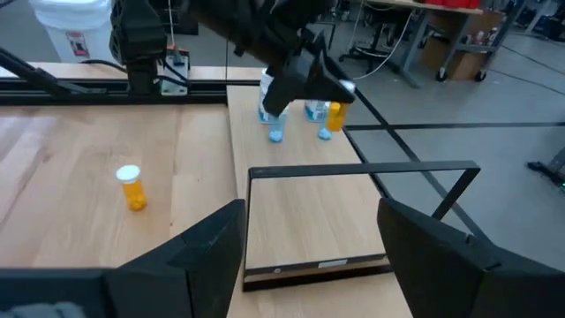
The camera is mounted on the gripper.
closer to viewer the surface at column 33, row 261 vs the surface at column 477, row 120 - The surface at column 33, row 261.
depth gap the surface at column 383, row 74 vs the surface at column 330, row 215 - 272.0 cm.
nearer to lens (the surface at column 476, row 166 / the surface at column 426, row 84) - The surface at column 476, row 166.
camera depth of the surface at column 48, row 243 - 32.7 cm.
